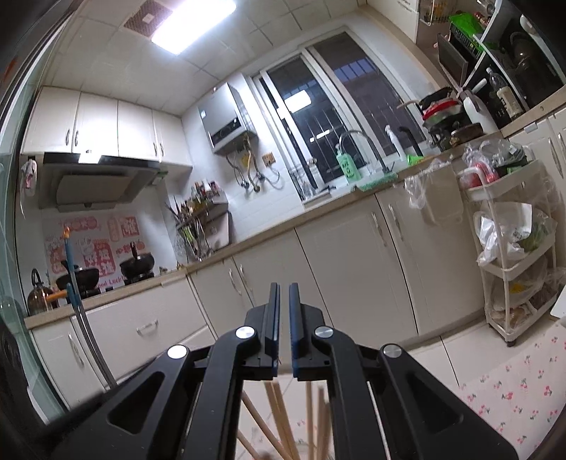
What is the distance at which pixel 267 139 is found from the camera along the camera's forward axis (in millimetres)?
1547

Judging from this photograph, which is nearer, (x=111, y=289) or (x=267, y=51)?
(x=111, y=289)

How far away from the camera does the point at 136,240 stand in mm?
1497

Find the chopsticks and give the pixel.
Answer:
[279, 418]

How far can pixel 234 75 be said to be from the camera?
1579 millimetres

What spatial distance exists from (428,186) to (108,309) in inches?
54.83

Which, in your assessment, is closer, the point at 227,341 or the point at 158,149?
the point at 227,341

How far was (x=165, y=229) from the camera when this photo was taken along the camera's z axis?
1809 millimetres

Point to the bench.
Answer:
(513, 389)

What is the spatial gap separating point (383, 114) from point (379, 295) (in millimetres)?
1282

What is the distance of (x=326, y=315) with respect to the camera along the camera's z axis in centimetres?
95.2

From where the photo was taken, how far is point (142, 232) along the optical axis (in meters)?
1.574

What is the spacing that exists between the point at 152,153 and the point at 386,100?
1874 millimetres

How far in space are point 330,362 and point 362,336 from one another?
99.3 centimetres

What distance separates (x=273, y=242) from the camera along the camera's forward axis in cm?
100.2

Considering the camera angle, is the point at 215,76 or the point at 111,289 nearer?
the point at 111,289

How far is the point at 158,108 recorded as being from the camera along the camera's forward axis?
156.6cm

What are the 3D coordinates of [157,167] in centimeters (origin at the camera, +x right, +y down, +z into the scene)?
(-92.4, -50.3, 133.1)

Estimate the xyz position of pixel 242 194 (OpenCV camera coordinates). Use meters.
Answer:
(-0.333, -0.335, 1.665)
